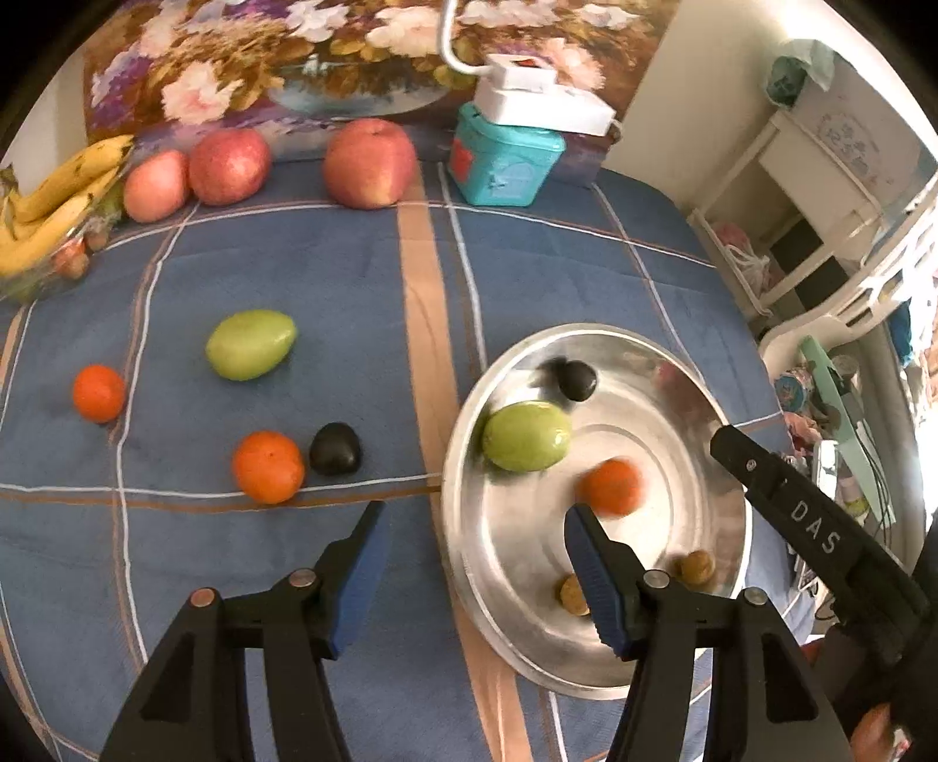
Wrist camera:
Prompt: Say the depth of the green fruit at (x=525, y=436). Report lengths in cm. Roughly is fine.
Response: 18 cm

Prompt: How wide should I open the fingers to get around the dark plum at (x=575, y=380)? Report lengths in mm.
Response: 25 mm

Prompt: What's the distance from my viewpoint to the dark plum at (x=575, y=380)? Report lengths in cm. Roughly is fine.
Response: 22 cm

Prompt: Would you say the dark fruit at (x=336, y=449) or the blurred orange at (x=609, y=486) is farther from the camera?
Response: the blurred orange

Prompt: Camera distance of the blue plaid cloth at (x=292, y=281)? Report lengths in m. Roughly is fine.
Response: 0.20 m

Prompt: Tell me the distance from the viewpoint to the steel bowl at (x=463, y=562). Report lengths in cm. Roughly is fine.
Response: 15 cm

